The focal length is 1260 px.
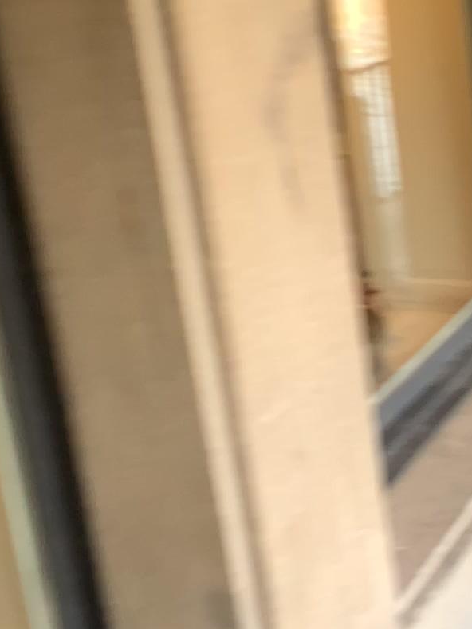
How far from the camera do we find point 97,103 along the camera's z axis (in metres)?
1.25

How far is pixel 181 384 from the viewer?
1.32m

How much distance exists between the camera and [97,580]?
4.84 feet

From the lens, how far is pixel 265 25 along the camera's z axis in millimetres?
1358

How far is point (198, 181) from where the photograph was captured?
1.28 metres

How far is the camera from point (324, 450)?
4.98ft

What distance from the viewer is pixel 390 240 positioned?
2.99 metres
